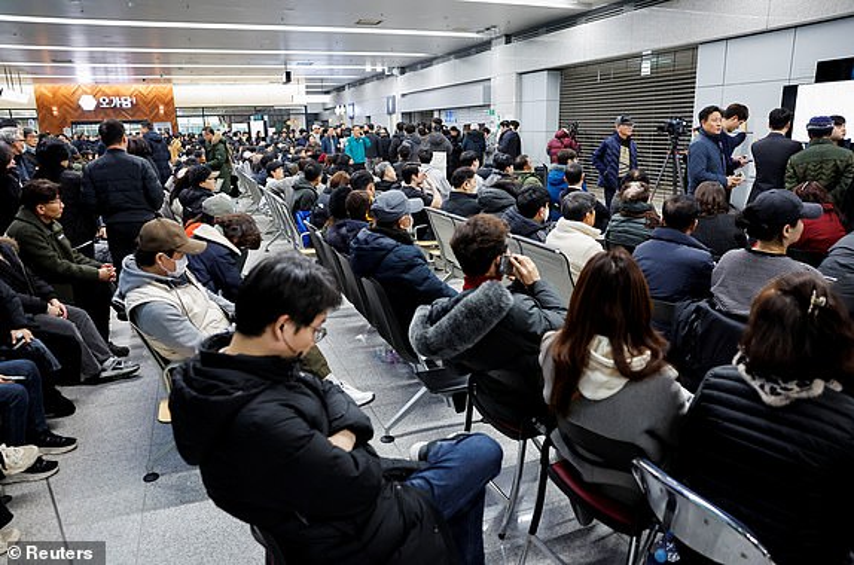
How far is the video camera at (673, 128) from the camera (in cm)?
648.0
